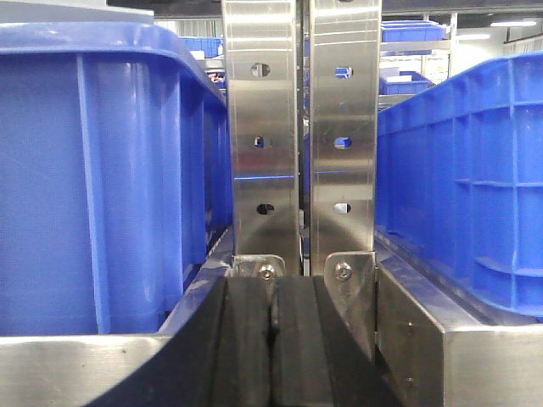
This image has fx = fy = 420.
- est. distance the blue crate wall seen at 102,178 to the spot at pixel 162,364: 0.166 metres
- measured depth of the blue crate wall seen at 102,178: 0.221 metres
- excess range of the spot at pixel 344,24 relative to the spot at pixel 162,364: 0.205 metres
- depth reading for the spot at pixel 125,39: 0.205 metres
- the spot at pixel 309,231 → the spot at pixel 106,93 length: 0.177 metres
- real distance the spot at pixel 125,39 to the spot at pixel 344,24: 0.146 metres
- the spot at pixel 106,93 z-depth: 0.216 metres
